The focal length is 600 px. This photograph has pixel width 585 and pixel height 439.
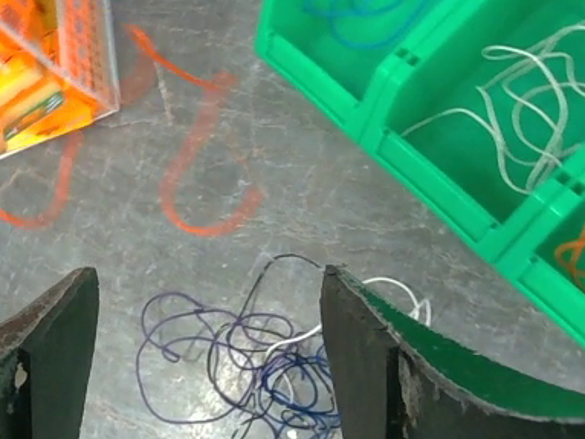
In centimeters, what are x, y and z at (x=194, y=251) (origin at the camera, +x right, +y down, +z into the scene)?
(-8.1, 2.6, 48.8)

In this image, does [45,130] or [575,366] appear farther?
[45,130]

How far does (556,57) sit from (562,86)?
0.86 inches

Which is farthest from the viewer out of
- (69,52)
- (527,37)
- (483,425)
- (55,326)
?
(69,52)

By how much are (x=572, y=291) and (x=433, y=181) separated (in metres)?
0.103

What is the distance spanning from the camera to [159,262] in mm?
496

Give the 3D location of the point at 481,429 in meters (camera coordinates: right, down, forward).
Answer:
(0.019, 0.021, 0.064)

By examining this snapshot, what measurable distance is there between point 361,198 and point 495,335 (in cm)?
13.1

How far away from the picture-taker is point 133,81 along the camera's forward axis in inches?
21.37

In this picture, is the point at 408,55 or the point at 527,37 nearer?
the point at 408,55

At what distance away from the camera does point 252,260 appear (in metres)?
0.472

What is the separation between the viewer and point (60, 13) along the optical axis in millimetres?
484

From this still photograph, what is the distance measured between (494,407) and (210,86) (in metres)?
0.478

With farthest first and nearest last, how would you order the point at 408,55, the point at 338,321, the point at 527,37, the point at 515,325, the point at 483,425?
the point at 527,37
the point at 515,325
the point at 408,55
the point at 338,321
the point at 483,425

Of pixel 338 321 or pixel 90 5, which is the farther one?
pixel 90 5

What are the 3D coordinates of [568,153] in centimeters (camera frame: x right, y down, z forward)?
(18.0, -4.3, 41.5)

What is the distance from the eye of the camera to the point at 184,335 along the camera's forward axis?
0.475m

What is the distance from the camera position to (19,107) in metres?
0.489

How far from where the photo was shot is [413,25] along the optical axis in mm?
472

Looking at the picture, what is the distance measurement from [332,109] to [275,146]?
6.5cm

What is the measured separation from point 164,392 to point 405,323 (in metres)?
0.400

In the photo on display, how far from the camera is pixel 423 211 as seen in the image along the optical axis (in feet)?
1.451

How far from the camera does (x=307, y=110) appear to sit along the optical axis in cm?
48.5
